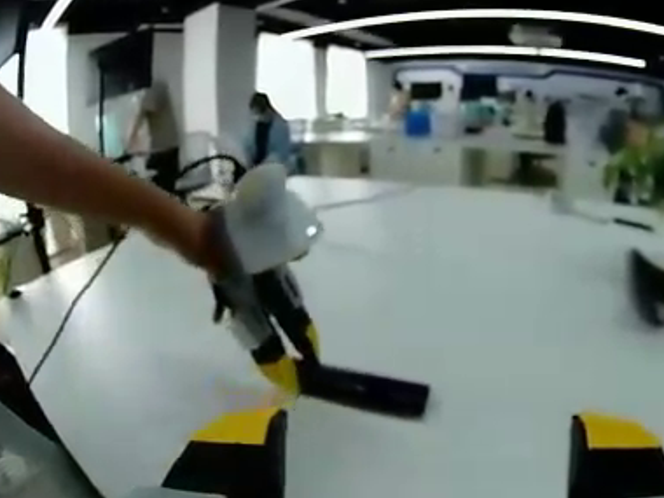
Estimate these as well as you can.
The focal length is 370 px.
pixel column 154, row 14 z distance from camera: 3.35m
pixel column 423, row 269 camera distance: 0.57m
straight-line distance pixel column 591, row 124 to pixel column 394, row 324: 3.09m
closest to lens, pixel column 394, row 324 or pixel column 378, row 91: pixel column 394, row 324
distance from camera to pixel column 591, row 124: 2.43m
pixel column 362, row 58 distance from lens: 4.90m
